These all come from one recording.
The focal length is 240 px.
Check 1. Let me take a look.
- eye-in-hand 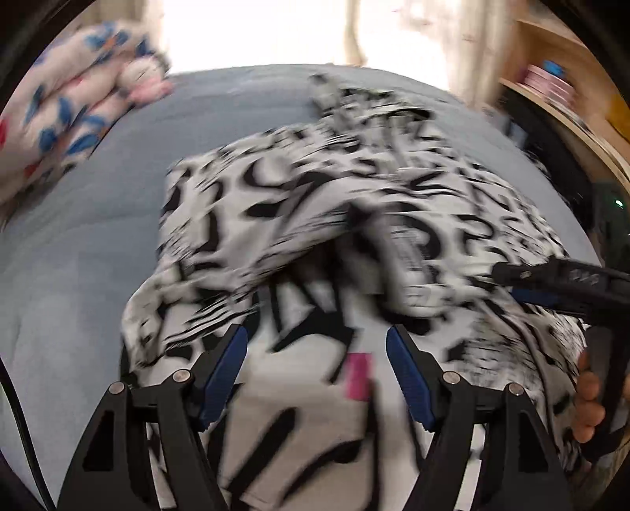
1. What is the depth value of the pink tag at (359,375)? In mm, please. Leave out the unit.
144
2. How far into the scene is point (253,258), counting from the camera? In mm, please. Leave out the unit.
185
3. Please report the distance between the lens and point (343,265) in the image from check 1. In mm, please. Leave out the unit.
196
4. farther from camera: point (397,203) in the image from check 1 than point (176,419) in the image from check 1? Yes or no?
Yes.
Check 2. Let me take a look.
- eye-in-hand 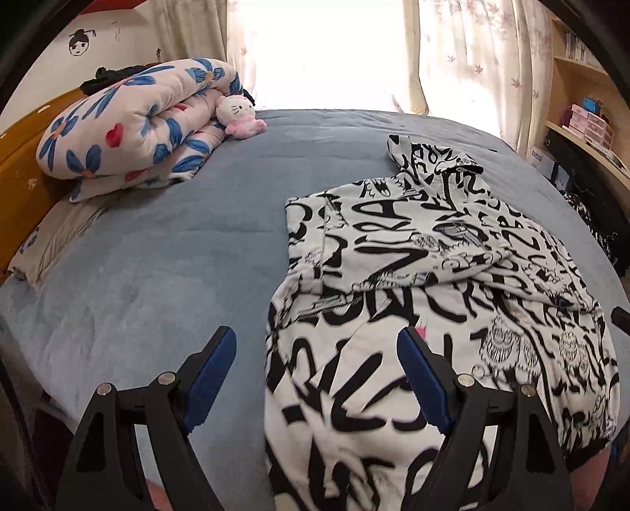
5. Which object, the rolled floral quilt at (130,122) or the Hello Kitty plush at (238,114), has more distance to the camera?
Hello Kitty plush
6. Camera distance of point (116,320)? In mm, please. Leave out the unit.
278
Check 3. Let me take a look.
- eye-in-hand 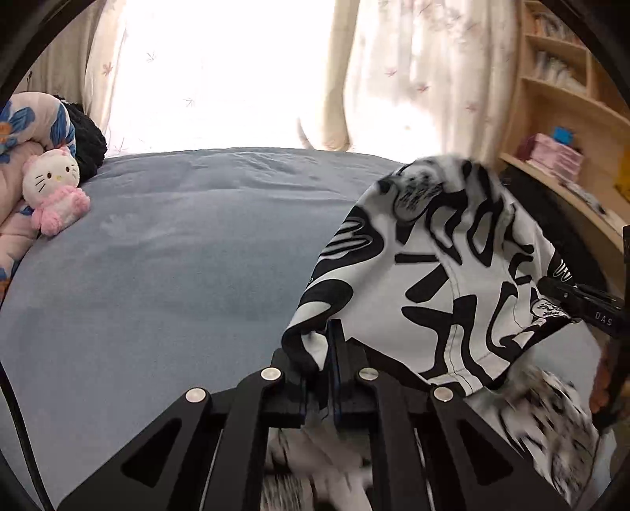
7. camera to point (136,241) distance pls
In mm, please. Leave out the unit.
316
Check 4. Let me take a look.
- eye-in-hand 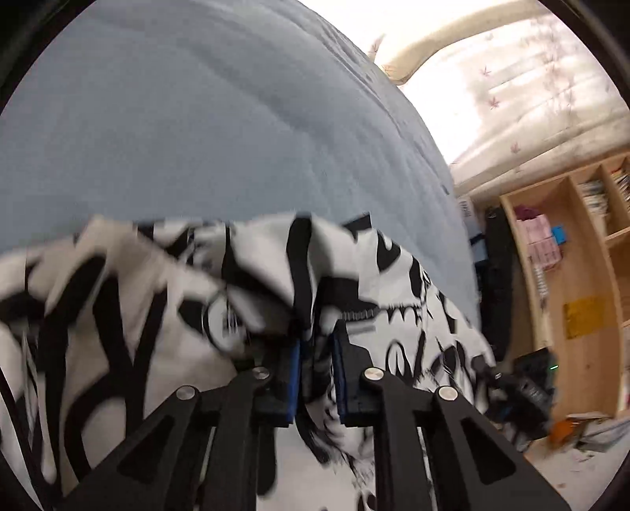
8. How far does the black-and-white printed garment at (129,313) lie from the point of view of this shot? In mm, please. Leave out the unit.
79
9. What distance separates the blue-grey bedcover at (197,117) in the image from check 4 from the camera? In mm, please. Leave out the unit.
132
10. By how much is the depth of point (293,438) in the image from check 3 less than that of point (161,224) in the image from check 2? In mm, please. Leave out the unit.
284
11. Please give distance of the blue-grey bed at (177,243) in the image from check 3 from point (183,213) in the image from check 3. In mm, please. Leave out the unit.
91
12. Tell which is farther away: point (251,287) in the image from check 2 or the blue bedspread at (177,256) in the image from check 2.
blue bedspread at (177,256) in the image from check 2
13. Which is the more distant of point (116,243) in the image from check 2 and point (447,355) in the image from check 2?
point (116,243) in the image from check 2
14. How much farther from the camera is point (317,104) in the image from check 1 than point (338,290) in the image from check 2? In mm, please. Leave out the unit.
133
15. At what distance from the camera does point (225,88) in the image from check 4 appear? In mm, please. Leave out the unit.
152
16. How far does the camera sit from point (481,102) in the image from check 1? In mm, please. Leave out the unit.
925
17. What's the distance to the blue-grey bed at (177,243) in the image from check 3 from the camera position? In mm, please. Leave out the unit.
333
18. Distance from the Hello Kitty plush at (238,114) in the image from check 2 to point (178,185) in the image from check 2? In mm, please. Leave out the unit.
373
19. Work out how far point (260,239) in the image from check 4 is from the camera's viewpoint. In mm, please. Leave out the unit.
101
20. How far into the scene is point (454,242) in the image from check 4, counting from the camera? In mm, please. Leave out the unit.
601
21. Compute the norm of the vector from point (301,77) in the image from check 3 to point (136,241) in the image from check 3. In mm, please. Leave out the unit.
744
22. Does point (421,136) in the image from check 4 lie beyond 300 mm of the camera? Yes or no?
Yes.
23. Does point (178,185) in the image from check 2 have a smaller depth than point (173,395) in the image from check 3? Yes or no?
No.
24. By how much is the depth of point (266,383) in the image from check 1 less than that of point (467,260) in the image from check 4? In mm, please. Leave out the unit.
557
